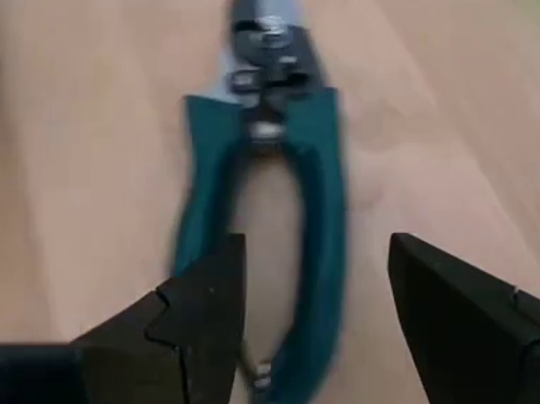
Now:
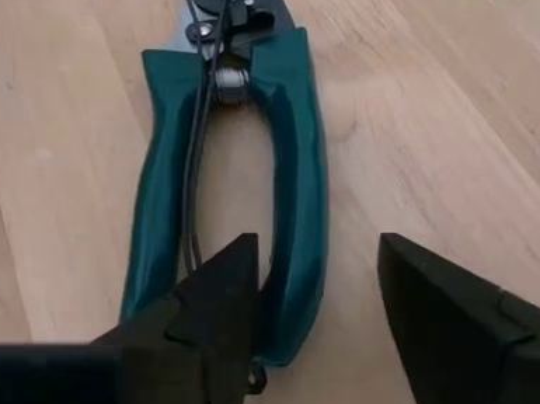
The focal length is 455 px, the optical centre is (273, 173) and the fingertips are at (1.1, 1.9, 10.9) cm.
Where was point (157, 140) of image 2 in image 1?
[193, 187]
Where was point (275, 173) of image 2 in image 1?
[302, 232]
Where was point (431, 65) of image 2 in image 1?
[454, 140]
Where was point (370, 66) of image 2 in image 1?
[398, 136]
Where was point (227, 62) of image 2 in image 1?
[263, 115]
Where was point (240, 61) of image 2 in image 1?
[275, 114]
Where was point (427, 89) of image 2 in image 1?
[448, 164]
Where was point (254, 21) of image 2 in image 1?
[290, 79]
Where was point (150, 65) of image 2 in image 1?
[189, 110]
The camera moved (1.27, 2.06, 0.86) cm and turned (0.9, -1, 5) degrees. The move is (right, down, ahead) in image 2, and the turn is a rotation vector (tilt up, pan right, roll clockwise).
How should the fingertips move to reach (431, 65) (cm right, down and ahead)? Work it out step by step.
In image 1: (454, 140)
Lens distortion: small
Without the rotation = (454, 140) rotated by (-0.9, 1, -5) degrees = (460, 131)
Disparity in y = 131 - 65 = 66 px
Pixels from centre = 131 - 173 = -42 px
Depth = (focal length * move down - pixels from centre * move ahead) / disparity = (455 * 2.06 - (-42) * 0.86) / 66 = (937.3 - (-36.12)) / 66 = 973.42 / 66 = 14.7 cm
Right of the camera = (x - centre x) * depth / focal length = (431 - 273) * 14.7 / 455 = 5.1 cm
Down from the camera = (y - centre y) * depth / focal length = (65 - 173) * 14.7 / 455 = -3.5 cm
Offset = (right, down, depth) - fingertips = (5.1, -3.5, 14.7) - (1.1, 1.9, 10.9) = (4.0, -5.4, 3.8) cm
Between the fingers? no
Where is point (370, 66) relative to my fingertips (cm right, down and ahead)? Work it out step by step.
In image 1: (398, 136)
Lens distortion: small
Without the rotation = (398, 136) rotated by (-0.9, 1, -5) degrees = (403, 132)
Disparity in y = 132 - 66 = 66 px
Pixels from centre = 132 - 173 = -41 px
Depth = (focal length * move down - pixels from centre * move ahead) / disparity = (455 * 2.06 - (-41) * 0.86) / 66 = (937.3 - (-35.26)) / 66 = 972.56 / 66 = 14.7 cm
Right of the camera = (x - centre x) * depth / focal length = (370 - 273) * 14.7 / 455 = 3.1 cm
Down from the camera = (y - centre y) * depth / focal length = (66 - 173) * 14.7 / 455 = -3.5 cm
Offset = (right, down, depth) - fingertips = (3.1, -3.5, 14.7) - (1.1, 1.9, 10.9) = (2.0, -5.4, 3.8) cm
Between the fingers? no
